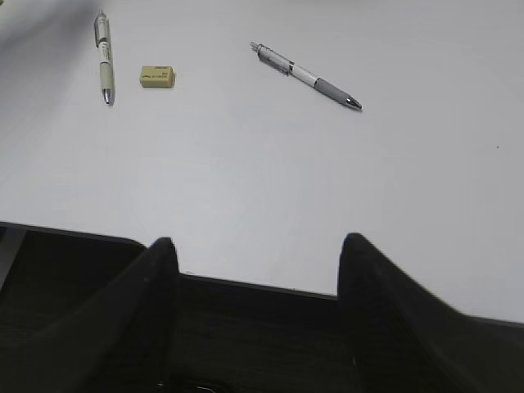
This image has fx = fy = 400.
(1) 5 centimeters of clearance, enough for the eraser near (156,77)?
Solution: Yes.
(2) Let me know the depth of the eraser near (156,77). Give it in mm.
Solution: That's 429 millimeters.
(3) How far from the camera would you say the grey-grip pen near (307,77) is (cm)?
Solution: Approximately 42 centimeters.
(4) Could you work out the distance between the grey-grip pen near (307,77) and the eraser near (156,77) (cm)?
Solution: roughly 16 centimeters
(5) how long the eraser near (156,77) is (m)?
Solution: It's 0.04 meters long.
